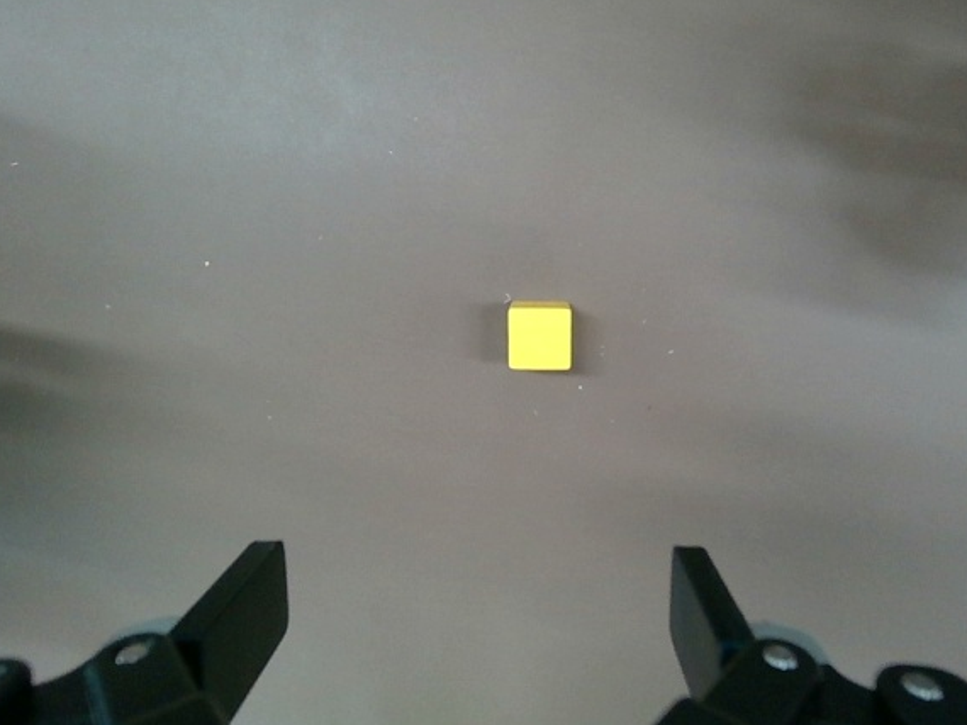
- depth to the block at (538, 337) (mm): 520
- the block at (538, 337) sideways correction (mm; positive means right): +22
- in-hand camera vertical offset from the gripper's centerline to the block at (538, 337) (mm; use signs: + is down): -8
